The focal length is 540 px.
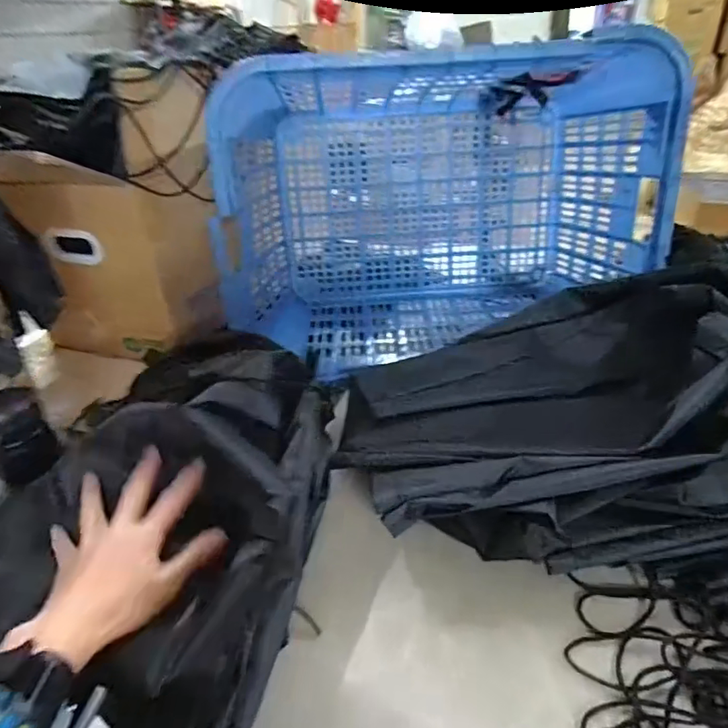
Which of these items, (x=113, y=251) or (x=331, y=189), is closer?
(x=113, y=251)

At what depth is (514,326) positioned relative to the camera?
702mm

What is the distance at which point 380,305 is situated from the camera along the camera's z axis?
3.235 ft

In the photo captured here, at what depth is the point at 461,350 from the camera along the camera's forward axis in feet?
2.29

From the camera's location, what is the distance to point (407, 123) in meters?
0.88

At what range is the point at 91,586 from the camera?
36.3cm

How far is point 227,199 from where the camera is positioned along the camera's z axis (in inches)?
26.81

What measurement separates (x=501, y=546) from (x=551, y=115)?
2.343 ft

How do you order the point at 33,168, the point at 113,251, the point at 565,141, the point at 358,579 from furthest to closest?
the point at 565,141 → the point at 113,251 → the point at 33,168 → the point at 358,579

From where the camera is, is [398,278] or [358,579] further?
[398,278]

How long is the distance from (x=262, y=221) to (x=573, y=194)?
519 millimetres

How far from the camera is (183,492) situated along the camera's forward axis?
440 millimetres

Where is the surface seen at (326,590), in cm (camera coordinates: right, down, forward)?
(-3.3, 20.3, 48.2)

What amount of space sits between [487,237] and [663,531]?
24.36 inches

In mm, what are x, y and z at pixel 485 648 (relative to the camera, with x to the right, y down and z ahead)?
(99, 232, 438)

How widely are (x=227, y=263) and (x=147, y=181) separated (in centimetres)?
14.6

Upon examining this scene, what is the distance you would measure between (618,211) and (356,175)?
41.7 centimetres

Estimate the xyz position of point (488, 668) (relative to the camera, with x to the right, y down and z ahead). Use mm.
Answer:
(98, 239, 422)

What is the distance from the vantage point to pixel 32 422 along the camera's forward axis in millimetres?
528

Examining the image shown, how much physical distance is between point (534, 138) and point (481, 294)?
10.72 inches

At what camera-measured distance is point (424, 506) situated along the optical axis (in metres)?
0.48

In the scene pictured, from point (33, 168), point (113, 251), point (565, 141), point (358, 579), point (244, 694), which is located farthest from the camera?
point (565, 141)

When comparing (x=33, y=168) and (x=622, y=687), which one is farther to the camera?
(x=33, y=168)
